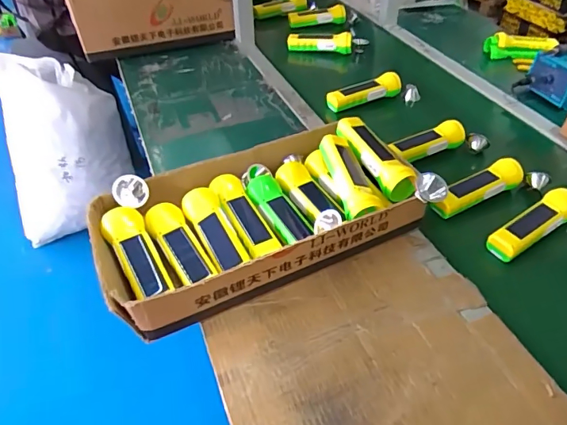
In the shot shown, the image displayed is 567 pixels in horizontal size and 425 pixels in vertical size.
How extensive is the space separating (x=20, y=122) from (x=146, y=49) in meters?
0.699

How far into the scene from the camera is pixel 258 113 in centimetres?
90.2

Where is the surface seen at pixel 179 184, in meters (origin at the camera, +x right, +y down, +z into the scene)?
(-0.146, -0.040, 0.645)

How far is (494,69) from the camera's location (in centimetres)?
112.9

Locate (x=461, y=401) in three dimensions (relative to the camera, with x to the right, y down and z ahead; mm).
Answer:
(188, 200, 453)

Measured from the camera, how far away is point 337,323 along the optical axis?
21.11 inches

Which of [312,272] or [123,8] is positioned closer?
[312,272]

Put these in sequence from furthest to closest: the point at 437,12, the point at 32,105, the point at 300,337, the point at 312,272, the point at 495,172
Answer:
the point at 32,105
the point at 437,12
the point at 495,172
the point at 312,272
the point at 300,337

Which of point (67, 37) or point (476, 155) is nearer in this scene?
point (476, 155)

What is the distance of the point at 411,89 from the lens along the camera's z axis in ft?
3.101

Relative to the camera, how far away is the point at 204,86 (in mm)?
980

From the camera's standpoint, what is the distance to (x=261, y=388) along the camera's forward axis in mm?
479

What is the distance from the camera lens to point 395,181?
0.602 metres

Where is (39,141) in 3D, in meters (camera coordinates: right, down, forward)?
(-0.786, -0.230, 1.507)

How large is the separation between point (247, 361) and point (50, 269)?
1358mm

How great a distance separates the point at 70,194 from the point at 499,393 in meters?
1.426

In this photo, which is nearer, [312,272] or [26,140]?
[312,272]

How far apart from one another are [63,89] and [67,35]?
0.326 meters

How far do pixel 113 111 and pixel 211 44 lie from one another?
0.591 metres

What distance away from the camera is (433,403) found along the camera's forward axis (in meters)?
0.454

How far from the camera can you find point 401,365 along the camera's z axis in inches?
19.26

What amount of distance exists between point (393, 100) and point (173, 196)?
54.9 centimetres

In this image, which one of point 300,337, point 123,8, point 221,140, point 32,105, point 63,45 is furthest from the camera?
point 63,45
